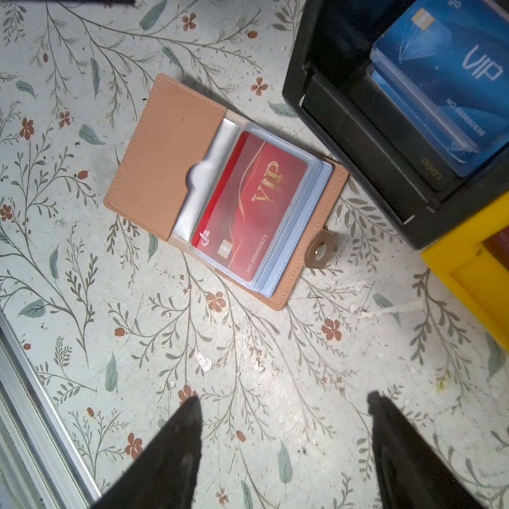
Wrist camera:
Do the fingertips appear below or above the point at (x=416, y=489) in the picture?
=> Above.
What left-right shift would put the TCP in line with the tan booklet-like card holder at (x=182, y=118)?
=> 8.4 centimeters left.
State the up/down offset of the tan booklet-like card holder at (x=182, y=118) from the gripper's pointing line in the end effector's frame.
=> 7.5 centimeters up.
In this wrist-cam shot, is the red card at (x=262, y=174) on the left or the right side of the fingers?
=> Left.
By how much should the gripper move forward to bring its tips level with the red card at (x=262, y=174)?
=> 14.0 centimeters.
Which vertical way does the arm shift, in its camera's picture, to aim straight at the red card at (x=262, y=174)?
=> Up.
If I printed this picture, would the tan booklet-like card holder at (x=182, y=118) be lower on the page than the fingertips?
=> No.
